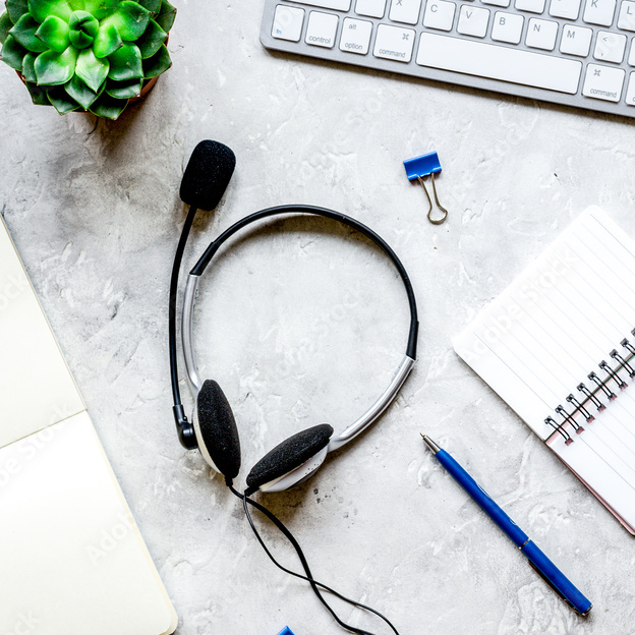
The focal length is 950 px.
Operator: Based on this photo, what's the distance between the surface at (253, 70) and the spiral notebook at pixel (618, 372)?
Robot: Just about 26.7 cm.
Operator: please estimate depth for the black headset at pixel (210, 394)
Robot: It's roughly 48.9 cm from the lens.
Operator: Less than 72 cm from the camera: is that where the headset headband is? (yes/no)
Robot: Yes
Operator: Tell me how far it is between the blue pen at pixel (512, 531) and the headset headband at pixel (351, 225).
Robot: They're about 19.2 cm apart.
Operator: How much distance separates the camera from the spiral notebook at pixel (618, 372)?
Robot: The camera is 52.6 cm from the spiral notebook at pixel (618, 372).
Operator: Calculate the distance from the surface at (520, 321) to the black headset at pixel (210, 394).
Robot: I get 17.5 cm.
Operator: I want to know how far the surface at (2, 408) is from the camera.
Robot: About 51.8 cm from the camera.
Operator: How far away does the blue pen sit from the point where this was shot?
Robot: Looks like 52.1 cm.
